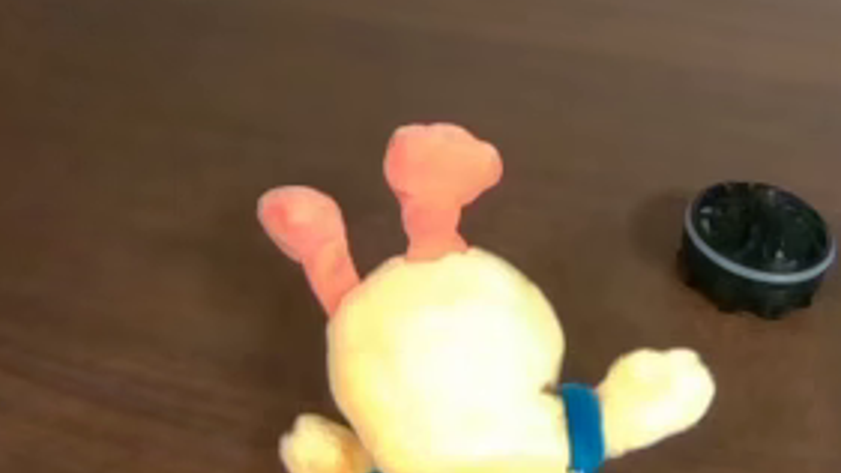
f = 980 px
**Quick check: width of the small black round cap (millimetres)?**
52 millimeters

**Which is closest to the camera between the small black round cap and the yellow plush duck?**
The yellow plush duck

